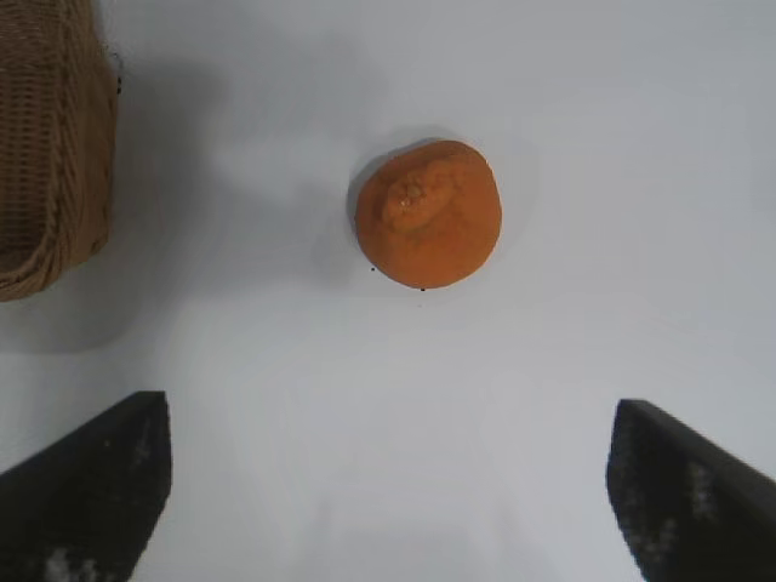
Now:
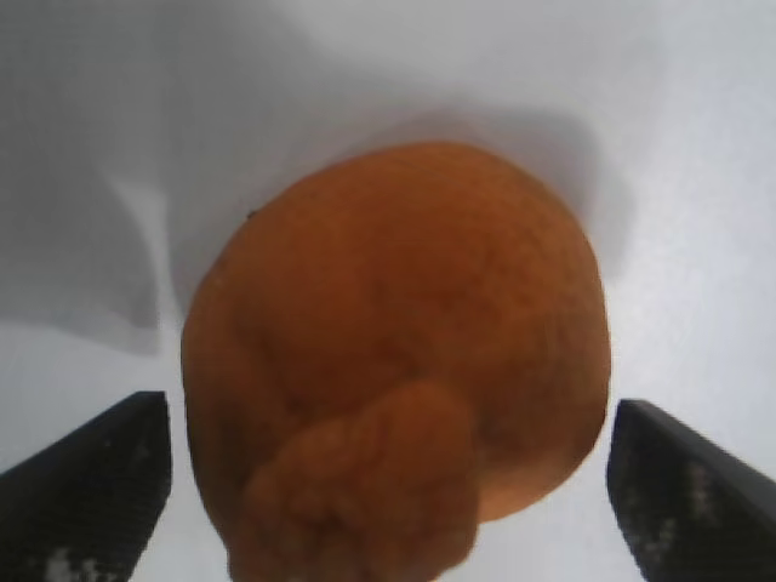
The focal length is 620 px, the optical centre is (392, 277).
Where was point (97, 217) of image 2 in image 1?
[317, 192]
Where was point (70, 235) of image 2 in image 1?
[304, 200]
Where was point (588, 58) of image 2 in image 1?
[519, 133]
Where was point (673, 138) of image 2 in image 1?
[556, 165]
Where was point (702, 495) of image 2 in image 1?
on the gripper
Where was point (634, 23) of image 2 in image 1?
[536, 121]
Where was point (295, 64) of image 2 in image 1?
[404, 133]
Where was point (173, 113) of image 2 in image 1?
[355, 150]
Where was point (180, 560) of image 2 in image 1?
[325, 372]
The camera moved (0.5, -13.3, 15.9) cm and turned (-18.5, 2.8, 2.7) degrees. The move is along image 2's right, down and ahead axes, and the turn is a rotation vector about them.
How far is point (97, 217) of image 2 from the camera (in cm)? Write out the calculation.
Match in image 1: (317, 192)
Lens distortion: small
Without the rotation = (317, 192) rotated by (18.5, -2.8, -2.7) degrees = (267, -26)
Disparity in y = -26 − 217 = -243 px
Pixels from centre = -26 − 277 = -303 px
Depth = (focal length × move down − pixels from centre × move ahead) ÷ disparity = (620 × (-13.3) − (-303) × 15.9) ÷ (-243) = (-8246 − (-4817.7)) ÷ (-243) = -3428.3 ÷ (-243) = 14.1 cm
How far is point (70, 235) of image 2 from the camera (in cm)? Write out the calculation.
Match in image 1: (304, 200)
Lens distortion: small
Without the rotation = (304, 200) rotated by (18.5, -2.8, -2.7) degrees = (253, -16)
Disparity in y = -16 − 235 = -251 px
Pixels from centre = -16 − 277 = -293 px
Depth = (focal length × move down − pixels from centre × move ahead) ÷ disparity = (620 × (-13.3) − (-293) × 15.9) ÷ (-251) = (-8246 − (-4658.7)) ÷ (-251) = -3587.3 ÷ (-251) = 14.3 cm
